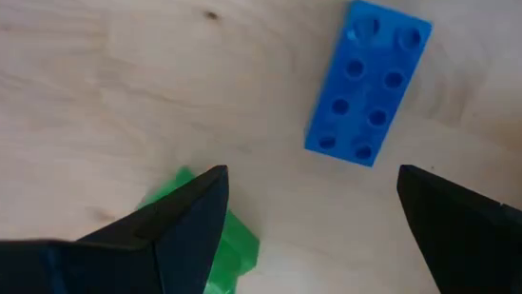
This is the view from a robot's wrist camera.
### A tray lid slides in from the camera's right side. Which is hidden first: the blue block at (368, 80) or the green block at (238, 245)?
the blue block

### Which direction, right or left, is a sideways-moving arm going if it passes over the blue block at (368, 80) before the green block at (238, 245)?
left

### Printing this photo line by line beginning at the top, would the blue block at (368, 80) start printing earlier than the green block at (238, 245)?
yes

